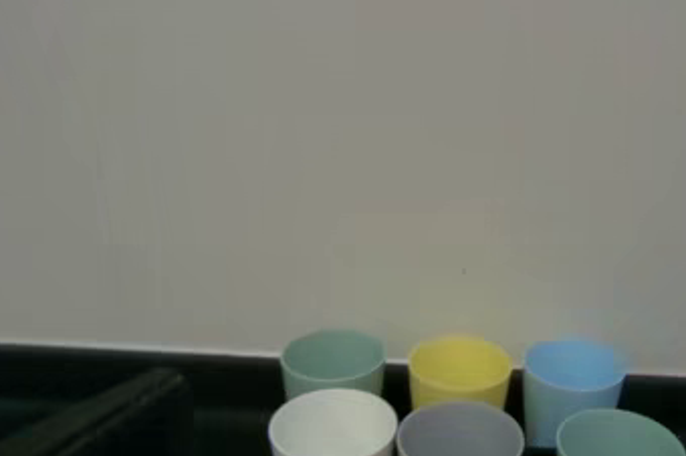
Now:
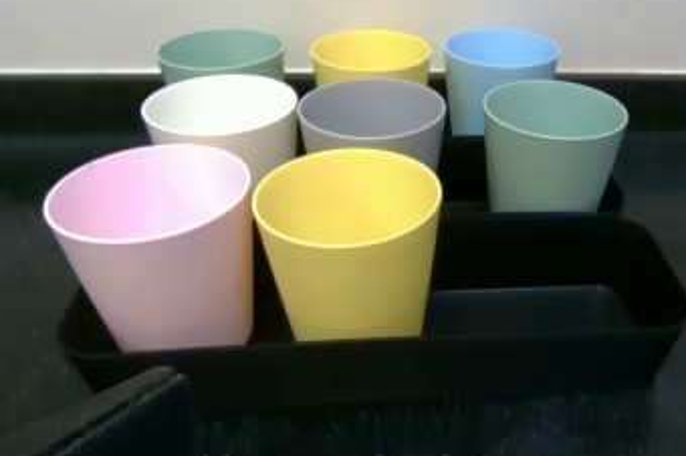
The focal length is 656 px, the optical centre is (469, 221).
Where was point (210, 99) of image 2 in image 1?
[325, 421]
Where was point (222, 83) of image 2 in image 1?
[335, 402]
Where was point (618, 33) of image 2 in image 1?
[679, 342]
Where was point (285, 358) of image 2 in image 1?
out of view
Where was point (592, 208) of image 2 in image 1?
out of view
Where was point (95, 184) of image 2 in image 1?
out of view
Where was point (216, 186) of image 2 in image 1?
out of view
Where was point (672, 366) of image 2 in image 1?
out of view
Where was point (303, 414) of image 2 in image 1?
out of view
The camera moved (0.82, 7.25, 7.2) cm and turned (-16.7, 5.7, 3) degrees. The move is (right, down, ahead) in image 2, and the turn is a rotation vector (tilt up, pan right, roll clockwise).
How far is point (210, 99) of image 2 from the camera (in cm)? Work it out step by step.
Match in image 1: (325, 421)
Lens distortion: small
Corrected for the turn = (325, 421) rotated by (16.7, -5.7, -3) degrees = (268, 235)
Disparity in y = 235 − 99 = 136 px
Pixels from centre = 235 − 221 = 14 px
Depth = (focal length × move down − pixels from centre × move ahead) / disparity = (656 × 7.25 − 14 × 7.2) / 136 = (4756 − 100.8) / 136 = 4655.2 / 136 = 34.2 cm
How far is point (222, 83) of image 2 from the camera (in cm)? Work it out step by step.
Match in image 1: (335, 402)
Lens distortion: small
Corrected for the turn = (335, 402) rotated by (16.7, -5.7, -3) degrees = (276, 217)
Disparity in y = 217 − 83 = 134 px
Pixels from centre = 217 − 221 = -4 px
Depth = (focal length × move down − pixels from centre × move ahead) / disparity = (656 × 7.25 − (-4) × 7.2) / 134 = (4756 − (-28.8)) / 134 = 4784.8 / 134 = 35.7 cm
